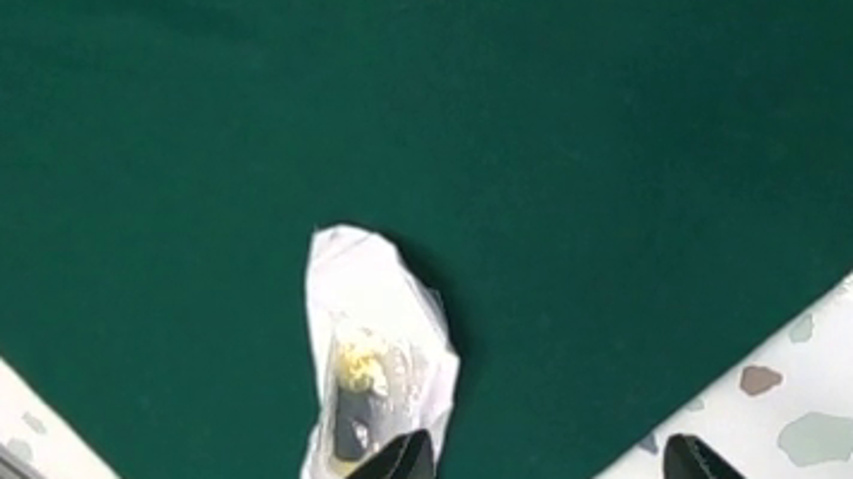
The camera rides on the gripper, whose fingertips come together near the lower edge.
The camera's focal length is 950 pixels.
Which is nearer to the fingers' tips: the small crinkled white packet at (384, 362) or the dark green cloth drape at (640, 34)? The dark green cloth drape.
